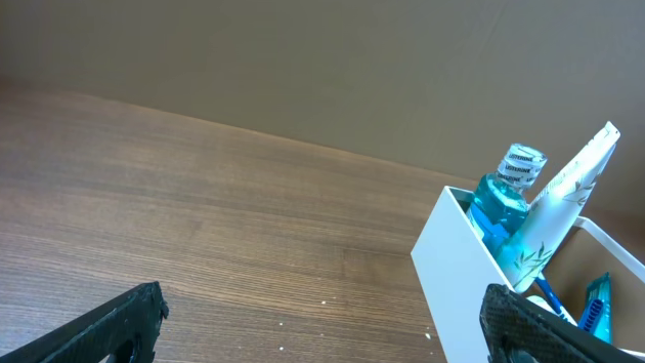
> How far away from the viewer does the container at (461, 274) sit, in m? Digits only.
0.303
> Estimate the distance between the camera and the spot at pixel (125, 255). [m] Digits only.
0.308
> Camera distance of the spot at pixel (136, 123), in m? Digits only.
0.531
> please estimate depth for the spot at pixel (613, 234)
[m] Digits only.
0.613
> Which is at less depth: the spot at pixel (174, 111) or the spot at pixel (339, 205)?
spot at pixel (339, 205)
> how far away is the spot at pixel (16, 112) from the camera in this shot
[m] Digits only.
0.474
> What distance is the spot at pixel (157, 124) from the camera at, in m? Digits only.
0.544
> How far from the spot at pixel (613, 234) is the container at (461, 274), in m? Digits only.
0.520
